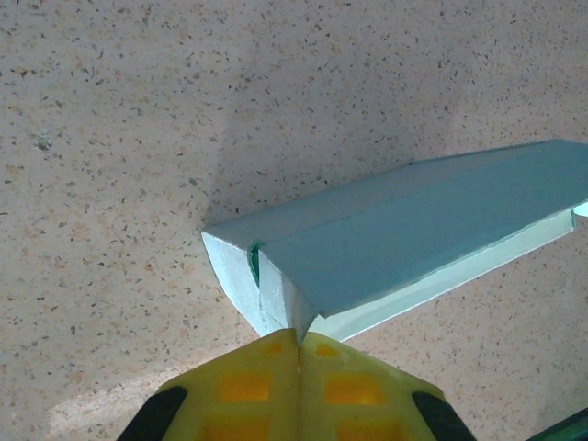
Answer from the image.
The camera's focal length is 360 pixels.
the box located at x=404, y=230 depth (from camera)	11 cm
the spot at x=401, y=159 camera depth	25 cm
front-most of the spot at x=484, y=248, the spot at x=169, y=19	the spot at x=484, y=248
the spot at x=242, y=186 distance to camera	21 cm
farther target (the spot at x=287, y=118, the spot at x=34, y=245)	the spot at x=287, y=118
viewer distance to the spot at x=163, y=171	19 cm
Distance (the spot at x=484, y=248, the box located at x=404, y=230)	2 cm
